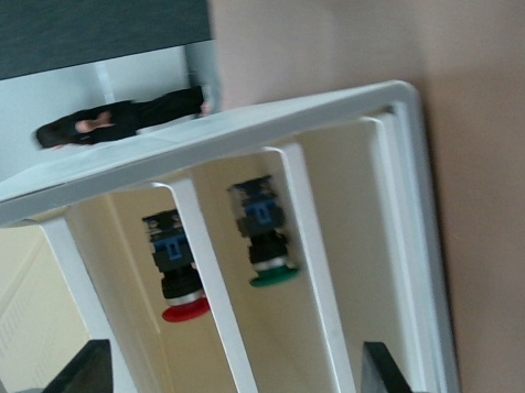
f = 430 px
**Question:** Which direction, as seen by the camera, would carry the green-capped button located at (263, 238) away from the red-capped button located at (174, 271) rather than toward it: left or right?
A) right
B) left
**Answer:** A

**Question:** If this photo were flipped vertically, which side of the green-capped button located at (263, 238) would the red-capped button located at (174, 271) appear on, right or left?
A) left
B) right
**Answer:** A

